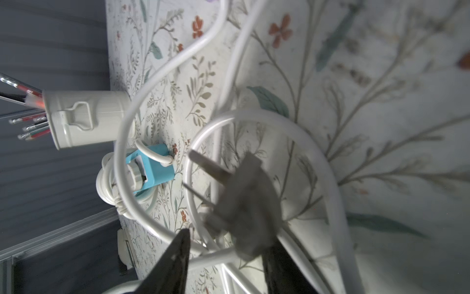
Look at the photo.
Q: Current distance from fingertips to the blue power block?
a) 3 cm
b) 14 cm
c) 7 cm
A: b
